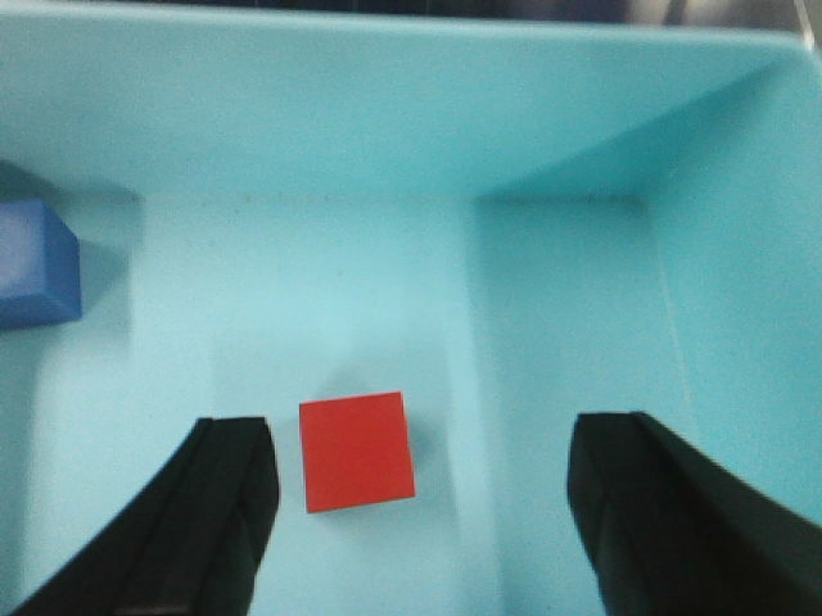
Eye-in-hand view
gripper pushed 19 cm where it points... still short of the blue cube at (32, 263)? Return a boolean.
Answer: false
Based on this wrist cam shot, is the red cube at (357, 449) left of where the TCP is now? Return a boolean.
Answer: true
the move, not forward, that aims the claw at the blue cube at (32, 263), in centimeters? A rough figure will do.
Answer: left by 13, up by 0
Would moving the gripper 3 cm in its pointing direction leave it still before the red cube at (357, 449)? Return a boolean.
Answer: true
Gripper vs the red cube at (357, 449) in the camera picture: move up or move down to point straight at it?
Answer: down
